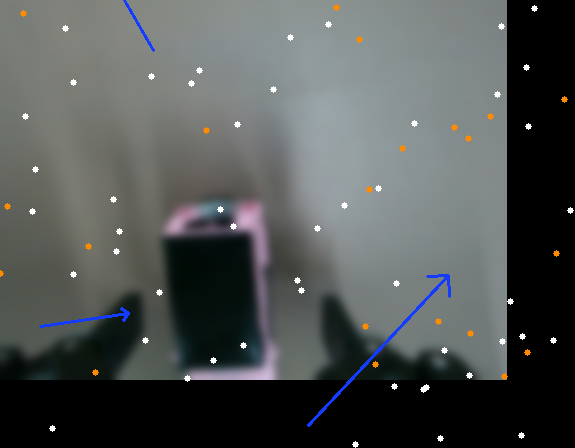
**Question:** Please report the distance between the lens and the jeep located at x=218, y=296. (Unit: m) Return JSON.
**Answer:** {"result_m": 0.138}

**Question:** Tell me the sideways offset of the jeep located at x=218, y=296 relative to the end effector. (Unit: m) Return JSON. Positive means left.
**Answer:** {"left_m": 0.006}

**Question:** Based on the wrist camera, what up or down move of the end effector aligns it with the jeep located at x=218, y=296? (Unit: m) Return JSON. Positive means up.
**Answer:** {"up_m": 0.015}

